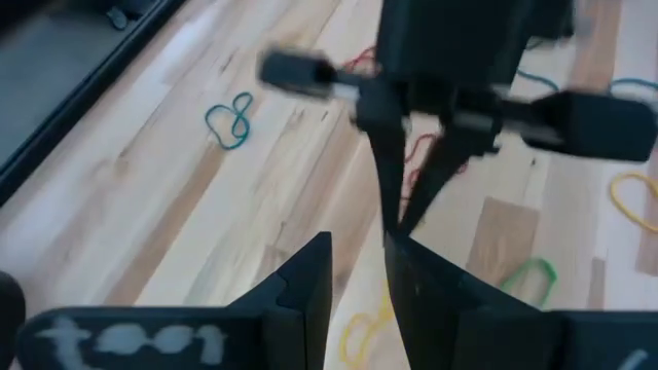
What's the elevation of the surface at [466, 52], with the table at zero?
It's 7.9 inches up.
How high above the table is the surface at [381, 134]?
Its height is 5.9 inches.
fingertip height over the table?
The drop is 7.3 inches.
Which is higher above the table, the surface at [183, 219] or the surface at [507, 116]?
It's the surface at [507, 116].
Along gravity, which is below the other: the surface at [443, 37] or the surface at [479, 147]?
It's the surface at [479, 147].
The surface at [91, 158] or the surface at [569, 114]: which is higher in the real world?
It's the surface at [569, 114].
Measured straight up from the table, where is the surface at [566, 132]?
Its height is 6.3 inches.
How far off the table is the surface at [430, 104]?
Its height is 6.0 inches.
